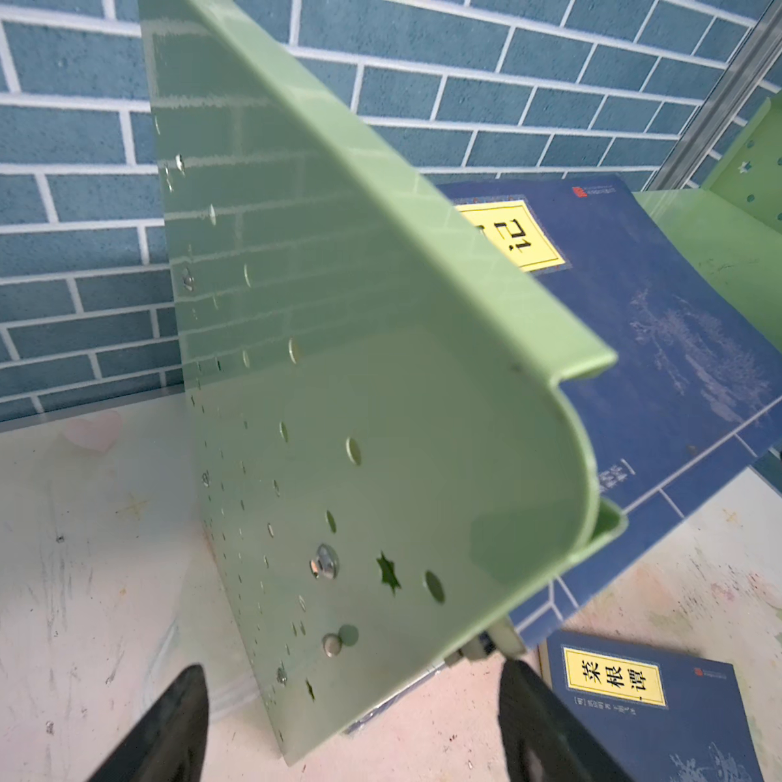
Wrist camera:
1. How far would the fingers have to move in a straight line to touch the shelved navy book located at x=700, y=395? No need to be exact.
around 14 centimeters
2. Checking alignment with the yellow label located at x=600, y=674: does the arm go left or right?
right
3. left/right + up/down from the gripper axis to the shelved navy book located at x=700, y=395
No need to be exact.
12 centimeters right / 3 centimeters up
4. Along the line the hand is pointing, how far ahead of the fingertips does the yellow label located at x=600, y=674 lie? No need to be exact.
around 20 centimeters
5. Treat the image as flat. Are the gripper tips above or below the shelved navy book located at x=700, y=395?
below
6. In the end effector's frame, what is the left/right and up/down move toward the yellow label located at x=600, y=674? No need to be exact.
23 centimeters right / 28 centimeters down
